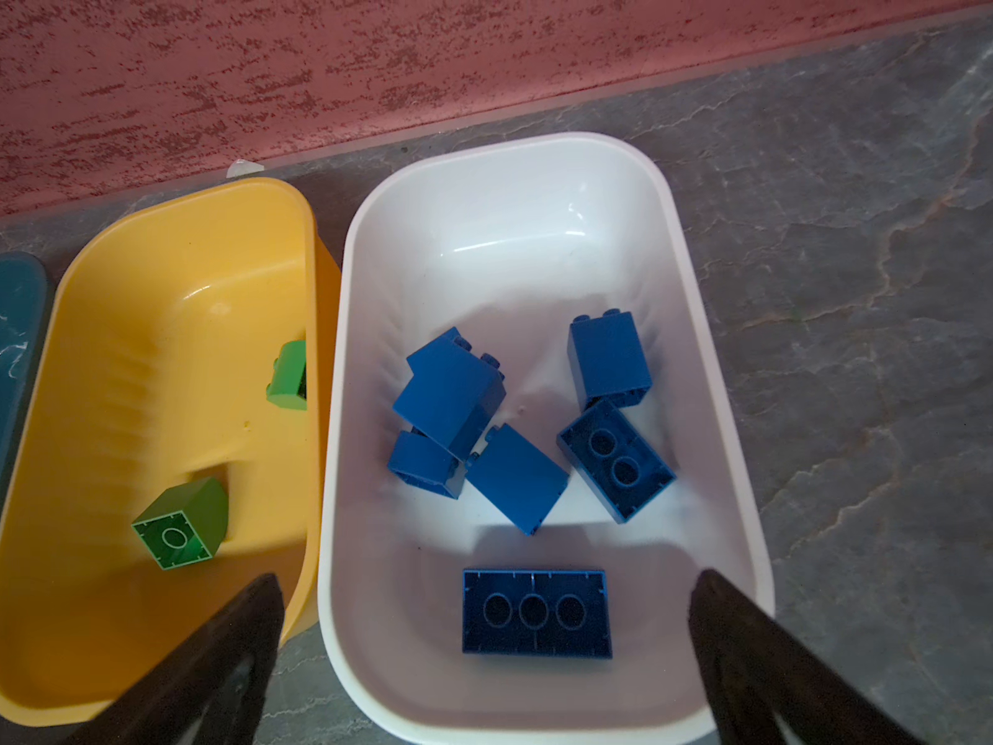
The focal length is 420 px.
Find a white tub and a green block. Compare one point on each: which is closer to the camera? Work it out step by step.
White tub: pixel (514, 236), depth ≈ 27.0 cm
Green block: pixel (179, 526), depth ≈ 22.5 cm
Compare the depths: 22.5 < 27.0
Closer to the camera: green block
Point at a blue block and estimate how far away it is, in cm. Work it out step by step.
Location: (539, 614)
Edges: (463, 613), (607, 614)
Size in the image = sqrt((607 - 463)^2 + (614 - 613)^2) = 144 px
Real size ≈ 6.3 cm
Distance = focal length * real size / size in the image = 420 * 6.3 / 144 = 18.4 cm
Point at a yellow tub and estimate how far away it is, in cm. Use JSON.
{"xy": [208, 280], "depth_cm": 30.1}
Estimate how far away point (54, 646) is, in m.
0.20
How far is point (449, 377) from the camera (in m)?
0.18
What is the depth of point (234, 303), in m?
0.30
